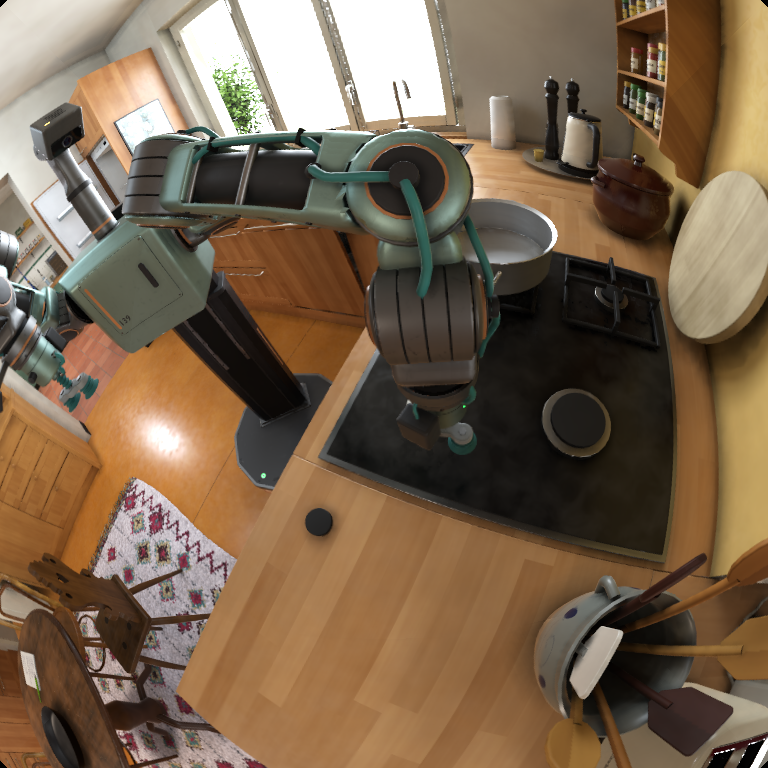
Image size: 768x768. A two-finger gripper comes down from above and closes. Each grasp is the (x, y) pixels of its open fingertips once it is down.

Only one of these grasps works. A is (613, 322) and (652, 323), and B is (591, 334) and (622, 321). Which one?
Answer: B

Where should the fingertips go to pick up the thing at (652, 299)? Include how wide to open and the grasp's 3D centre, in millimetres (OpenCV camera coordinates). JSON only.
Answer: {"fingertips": [[597, 309], [636, 311]], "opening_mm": 90, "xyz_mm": [432, -135, 481]}

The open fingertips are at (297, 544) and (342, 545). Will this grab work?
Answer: No

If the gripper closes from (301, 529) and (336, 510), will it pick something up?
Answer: Yes

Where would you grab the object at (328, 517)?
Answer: [[293, 522], [346, 524]]

